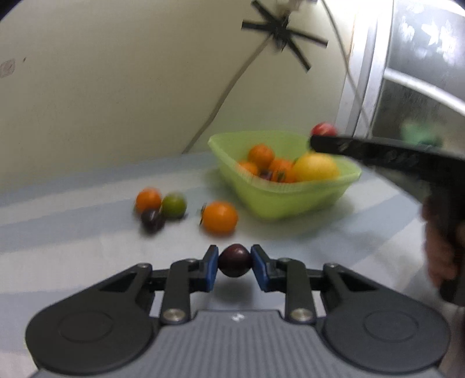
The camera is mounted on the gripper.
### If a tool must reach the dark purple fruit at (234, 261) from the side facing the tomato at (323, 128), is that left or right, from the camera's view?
right

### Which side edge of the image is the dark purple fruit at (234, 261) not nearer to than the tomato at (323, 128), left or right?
right

